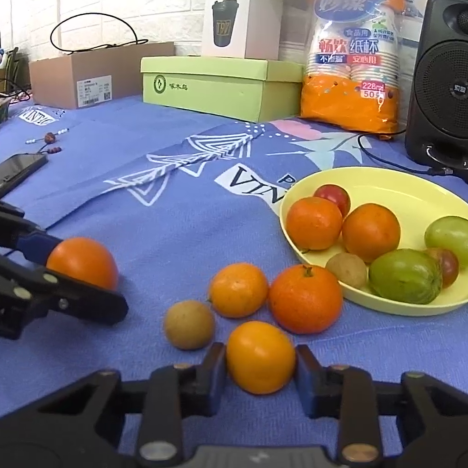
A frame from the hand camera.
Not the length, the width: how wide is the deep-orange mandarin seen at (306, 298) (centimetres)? It's about 4.1 centimetres across.
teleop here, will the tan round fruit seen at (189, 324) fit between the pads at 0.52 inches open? no
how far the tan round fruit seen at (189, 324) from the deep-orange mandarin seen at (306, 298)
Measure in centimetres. 6.1 centimetres or so.
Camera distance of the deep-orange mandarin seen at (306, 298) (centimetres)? 17.5 centimetres, roughly.
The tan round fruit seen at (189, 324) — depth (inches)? That's 6.5 inches.
